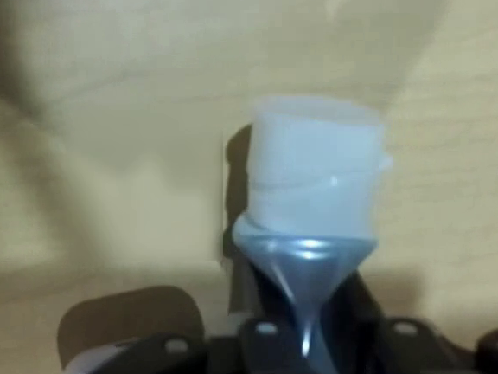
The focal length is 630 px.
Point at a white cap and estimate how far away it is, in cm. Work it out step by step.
Position in the image: (317, 160)
Edges: (247, 162), (382, 169)
Apparent span = √((382 - 247)² + (169 - 162)²) = 135 px
Physical span ≈ 3.3 cm
Depth = focal length × physical span / apparent span = 630 × 3.3 / 135 = 15.4 cm
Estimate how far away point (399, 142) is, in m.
0.184
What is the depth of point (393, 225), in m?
0.190
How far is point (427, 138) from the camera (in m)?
0.185
